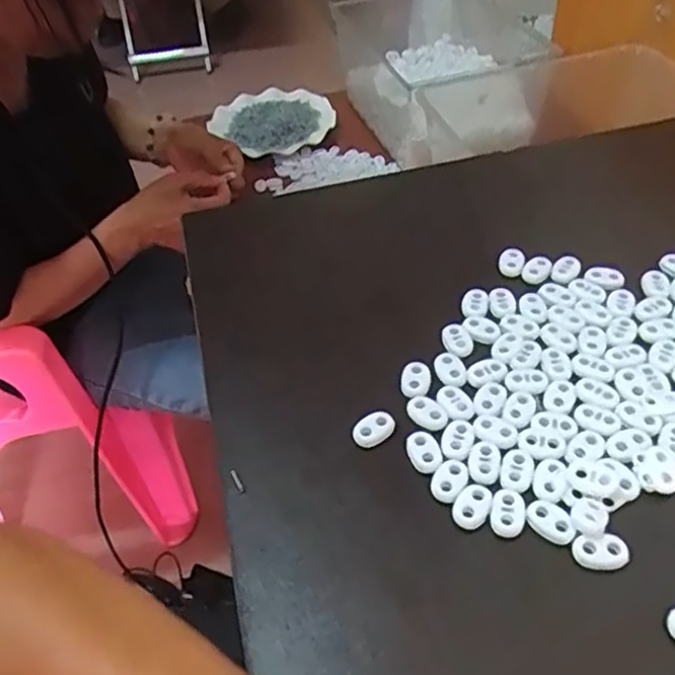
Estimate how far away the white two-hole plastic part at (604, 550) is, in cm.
28.2
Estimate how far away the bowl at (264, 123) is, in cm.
98.6
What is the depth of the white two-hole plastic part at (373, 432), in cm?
33.5
